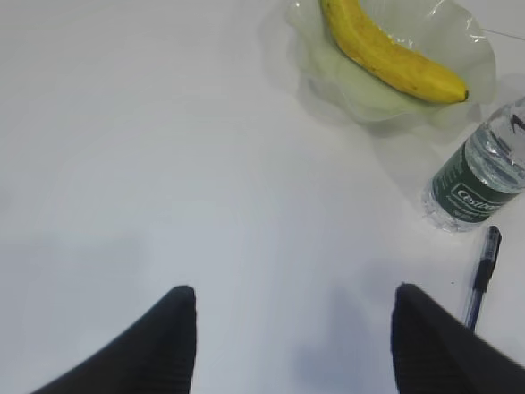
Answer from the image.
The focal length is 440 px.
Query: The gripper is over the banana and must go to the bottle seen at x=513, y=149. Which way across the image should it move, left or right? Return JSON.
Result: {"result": "right"}
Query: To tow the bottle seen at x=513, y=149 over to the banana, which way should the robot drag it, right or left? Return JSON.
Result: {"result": "left"}
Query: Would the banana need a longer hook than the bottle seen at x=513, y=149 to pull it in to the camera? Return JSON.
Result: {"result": "yes"}
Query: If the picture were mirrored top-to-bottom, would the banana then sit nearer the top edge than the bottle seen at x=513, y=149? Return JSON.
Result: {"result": "no"}
